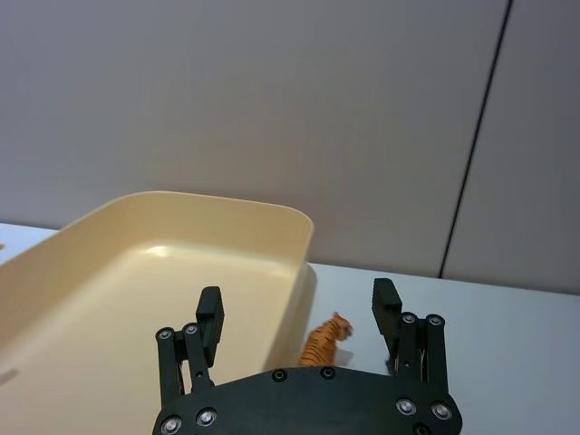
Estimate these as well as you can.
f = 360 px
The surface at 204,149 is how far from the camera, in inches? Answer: 16.6 in
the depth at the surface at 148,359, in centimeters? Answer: 32.6 cm
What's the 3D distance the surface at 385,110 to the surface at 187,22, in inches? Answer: 8.6 in
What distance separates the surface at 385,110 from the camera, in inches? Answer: 14.2 in
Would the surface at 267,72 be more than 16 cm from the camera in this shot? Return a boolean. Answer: true
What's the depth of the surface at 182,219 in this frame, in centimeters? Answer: 46.2 cm
